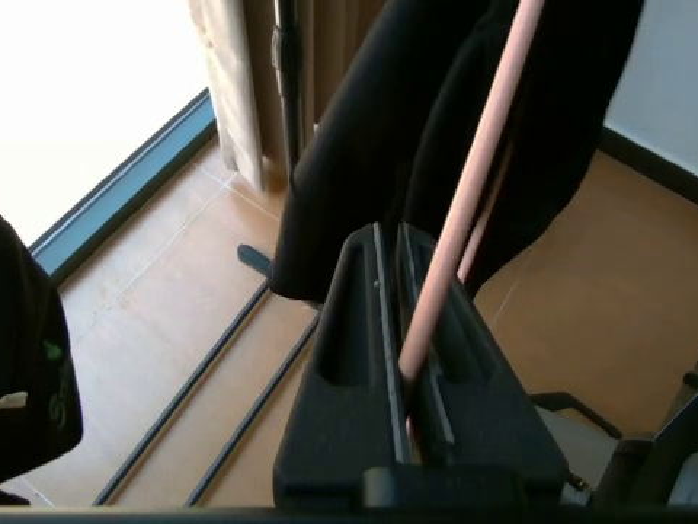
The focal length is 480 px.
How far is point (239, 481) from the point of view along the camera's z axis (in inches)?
39.88

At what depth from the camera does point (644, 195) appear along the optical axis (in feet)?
4.519

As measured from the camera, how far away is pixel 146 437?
1.031 metres

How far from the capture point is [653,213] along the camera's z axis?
1355mm

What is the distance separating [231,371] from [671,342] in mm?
1102

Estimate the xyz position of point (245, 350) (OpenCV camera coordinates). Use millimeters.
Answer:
(-247, 209, 1128)

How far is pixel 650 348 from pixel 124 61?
4.984 feet

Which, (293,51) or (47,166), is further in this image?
(47,166)

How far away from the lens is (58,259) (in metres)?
1.160

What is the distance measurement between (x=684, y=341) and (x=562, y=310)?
0.320 m

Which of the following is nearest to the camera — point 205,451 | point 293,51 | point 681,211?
point 293,51

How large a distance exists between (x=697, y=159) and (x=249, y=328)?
130.3cm

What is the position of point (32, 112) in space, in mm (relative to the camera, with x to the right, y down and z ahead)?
(-748, -353, 1121)

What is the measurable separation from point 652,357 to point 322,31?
113.5 centimetres

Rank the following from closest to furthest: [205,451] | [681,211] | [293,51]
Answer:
[293,51]
[205,451]
[681,211]

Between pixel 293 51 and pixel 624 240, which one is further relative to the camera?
pixel 624 240

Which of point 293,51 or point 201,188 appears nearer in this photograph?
point 293,51

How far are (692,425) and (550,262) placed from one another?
0.992 meters

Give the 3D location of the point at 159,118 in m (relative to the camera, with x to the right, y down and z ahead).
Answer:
(-0.543, -0.410, 1.357)

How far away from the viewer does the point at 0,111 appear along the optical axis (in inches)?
42.08

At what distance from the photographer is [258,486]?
101.2cm

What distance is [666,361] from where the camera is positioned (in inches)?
46.13

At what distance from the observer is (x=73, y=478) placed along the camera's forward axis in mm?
1002
